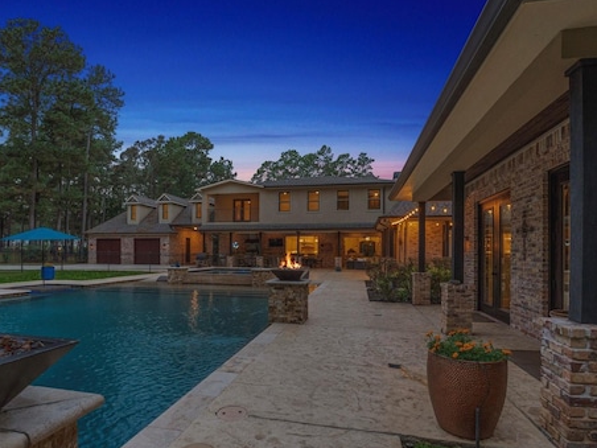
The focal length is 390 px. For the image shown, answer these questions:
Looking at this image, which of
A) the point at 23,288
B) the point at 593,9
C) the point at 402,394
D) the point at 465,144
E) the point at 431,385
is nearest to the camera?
the point at 593,9

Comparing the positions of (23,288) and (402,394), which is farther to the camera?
(23,288)

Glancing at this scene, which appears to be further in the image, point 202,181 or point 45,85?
point 202,181

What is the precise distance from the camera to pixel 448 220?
62.4 feet

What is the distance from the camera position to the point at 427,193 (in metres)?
9.93

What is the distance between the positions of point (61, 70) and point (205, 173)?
2131cm

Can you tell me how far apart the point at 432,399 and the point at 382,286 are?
333 inches

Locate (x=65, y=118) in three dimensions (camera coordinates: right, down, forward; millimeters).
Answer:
(-16907, -7587, 27928)

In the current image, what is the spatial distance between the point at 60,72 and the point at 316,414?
33.9 meters

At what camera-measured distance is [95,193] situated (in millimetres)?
40139

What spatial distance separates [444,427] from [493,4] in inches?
130

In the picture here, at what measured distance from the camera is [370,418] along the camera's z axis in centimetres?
352

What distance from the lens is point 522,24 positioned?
2929 mm

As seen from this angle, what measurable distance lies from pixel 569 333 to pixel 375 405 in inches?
72.3

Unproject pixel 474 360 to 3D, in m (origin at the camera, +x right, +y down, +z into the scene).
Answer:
(1.45, 1.13, 3.19)

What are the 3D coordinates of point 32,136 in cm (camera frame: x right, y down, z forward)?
(-1947, -631, 2802)

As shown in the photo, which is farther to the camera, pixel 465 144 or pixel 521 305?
pixel 521 305

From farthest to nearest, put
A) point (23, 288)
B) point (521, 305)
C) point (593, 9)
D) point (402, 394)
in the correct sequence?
point (23, 288), point (521, 305), point (402, 394), point (593, 9)

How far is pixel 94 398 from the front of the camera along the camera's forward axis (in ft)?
6.23

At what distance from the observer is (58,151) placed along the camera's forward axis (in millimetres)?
27822

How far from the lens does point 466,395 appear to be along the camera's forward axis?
3110 millimetres

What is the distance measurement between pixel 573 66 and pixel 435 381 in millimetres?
2842

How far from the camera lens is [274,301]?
26.6 feet
